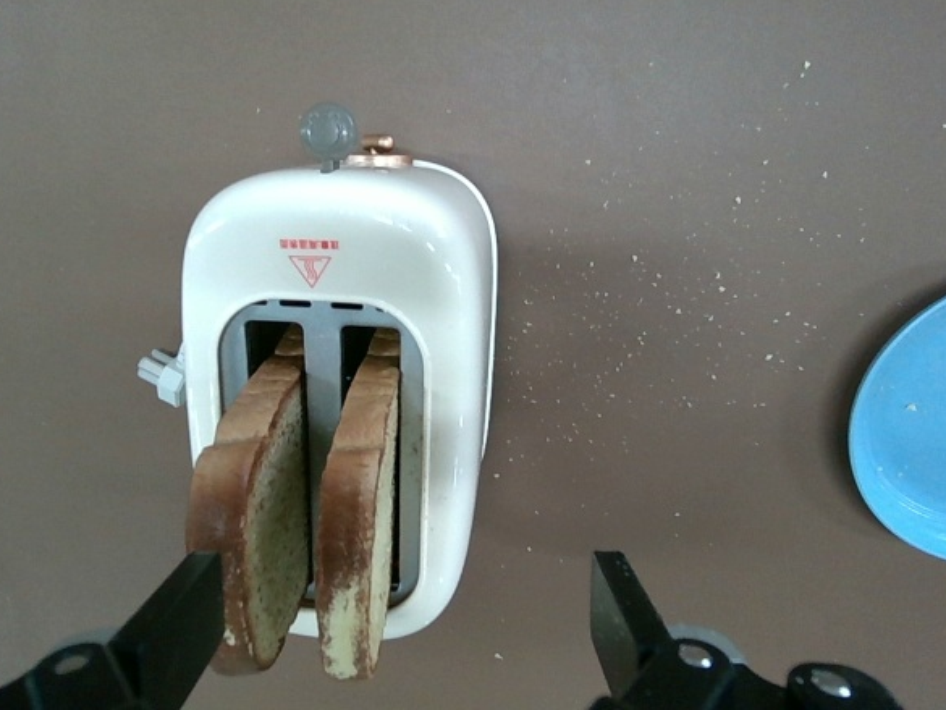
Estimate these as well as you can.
Would shoving the blue plate at (904, 426) leftward bring it closer to the middle of the picture?

yes

Which image half, right or left, should the arm drop a lid in so it is on the other side from the part of the blue plate at (904, 426)?

left

